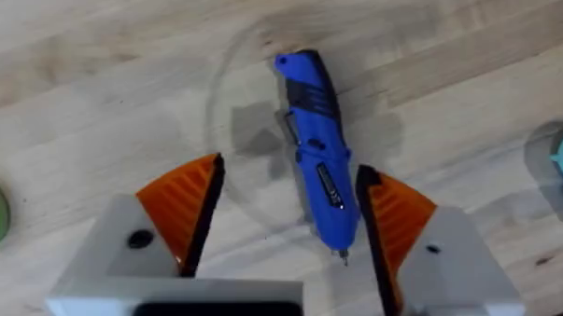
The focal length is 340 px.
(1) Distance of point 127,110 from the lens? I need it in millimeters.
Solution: 347 millimeters
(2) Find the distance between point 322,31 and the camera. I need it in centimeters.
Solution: 34.2 centimeters
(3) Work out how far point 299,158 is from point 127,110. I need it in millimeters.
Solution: 181 millimeters
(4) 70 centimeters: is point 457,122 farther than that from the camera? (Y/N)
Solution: N
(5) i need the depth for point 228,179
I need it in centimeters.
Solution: 36.6 centimeters
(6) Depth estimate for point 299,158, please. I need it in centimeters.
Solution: 33.4 centimeters
